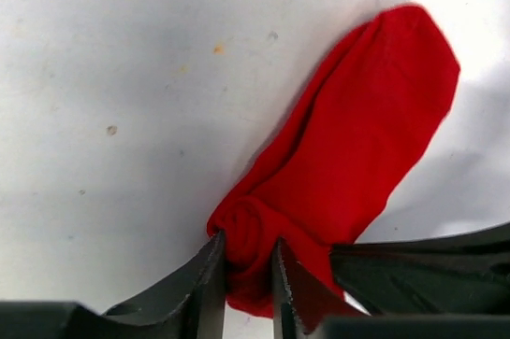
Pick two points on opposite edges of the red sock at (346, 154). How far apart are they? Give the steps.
Physical size ≈ 14.8 cm
Edges: (237, 307), (438, 28)
Size in the image = √((438 - 237)² + (307 - 28)²) = 344 px
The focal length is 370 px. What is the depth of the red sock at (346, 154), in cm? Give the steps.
Distance = focal length · physical size / size in the image = 370 · 14.8 / 344 = 15.9 cm
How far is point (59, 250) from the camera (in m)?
0.125
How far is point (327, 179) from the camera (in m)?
0.160
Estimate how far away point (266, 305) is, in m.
0.156
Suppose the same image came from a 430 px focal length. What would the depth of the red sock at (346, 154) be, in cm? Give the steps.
Distance = focal length · physical size / size in the image = 430 · 14.8 / 344 = 18.5 cm
